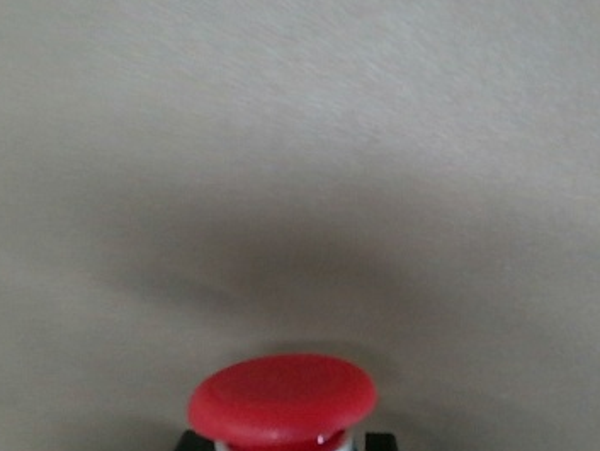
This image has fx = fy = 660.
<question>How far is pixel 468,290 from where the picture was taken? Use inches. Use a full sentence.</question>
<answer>The estimated depth of pixel 468,290 from the camera is 6.7 inches.</answer>
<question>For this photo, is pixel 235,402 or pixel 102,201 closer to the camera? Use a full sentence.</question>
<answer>Comparing pixel 235,402 with pixel 102,201, the nearer to the camera is pixel 235,402.</answer>
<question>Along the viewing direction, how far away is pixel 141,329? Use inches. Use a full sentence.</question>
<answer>The distance between the lens and pixel 141,329 is 7.1 inches.</answer>
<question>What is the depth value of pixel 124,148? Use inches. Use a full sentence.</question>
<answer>The depth of pixel 124,148 is 6.9 inches.</answer>
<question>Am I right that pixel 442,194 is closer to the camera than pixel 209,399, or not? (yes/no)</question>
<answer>No.</answer>
